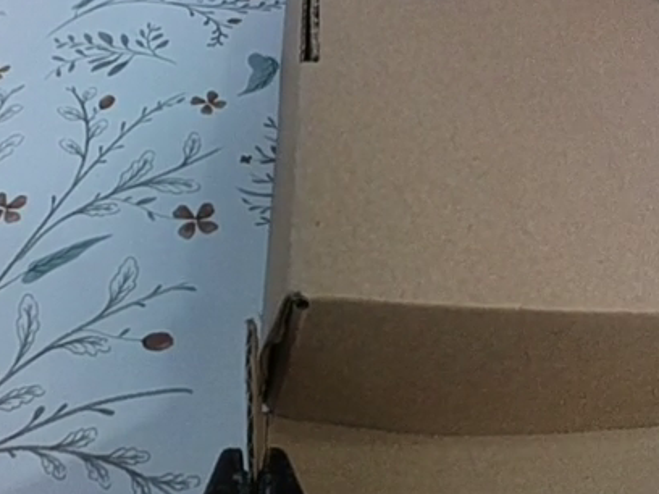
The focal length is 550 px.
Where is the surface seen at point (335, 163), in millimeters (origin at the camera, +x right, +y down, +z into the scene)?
(1, -16, 105)

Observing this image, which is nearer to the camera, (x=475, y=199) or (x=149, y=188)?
(x=475, y=199)

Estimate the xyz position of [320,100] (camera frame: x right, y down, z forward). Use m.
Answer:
(-0.002, -0.031, 0.115)

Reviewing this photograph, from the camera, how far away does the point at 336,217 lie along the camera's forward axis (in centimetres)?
9.8

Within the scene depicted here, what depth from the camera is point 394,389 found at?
114 mm

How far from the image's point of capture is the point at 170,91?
196 mm

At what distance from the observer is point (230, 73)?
0.208 meters

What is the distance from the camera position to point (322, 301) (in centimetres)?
8.9

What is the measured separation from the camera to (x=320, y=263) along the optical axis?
0.301 ft

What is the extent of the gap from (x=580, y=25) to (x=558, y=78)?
0.131 ft

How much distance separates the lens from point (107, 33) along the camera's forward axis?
0.211 metres

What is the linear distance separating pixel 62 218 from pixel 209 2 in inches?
5.35

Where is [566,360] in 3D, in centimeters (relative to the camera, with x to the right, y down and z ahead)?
(5.0, 2.4, 10.8)

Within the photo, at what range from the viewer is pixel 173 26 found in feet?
0.724

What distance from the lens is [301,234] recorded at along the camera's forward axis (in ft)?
0.310

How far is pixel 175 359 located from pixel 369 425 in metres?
0.053

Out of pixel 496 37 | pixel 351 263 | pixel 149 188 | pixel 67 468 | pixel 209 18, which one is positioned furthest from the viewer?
pixel 209 18

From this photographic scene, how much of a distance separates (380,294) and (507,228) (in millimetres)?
31

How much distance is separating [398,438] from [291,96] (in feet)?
0.289

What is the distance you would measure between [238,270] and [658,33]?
171 millimetres

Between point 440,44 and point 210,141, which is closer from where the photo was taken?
point 440,44

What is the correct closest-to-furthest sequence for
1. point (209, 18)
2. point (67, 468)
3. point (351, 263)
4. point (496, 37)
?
point (351, 263) < point (67, 468) < point (496, 37) < point (209, 18)

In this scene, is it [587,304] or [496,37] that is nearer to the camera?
[587,304]
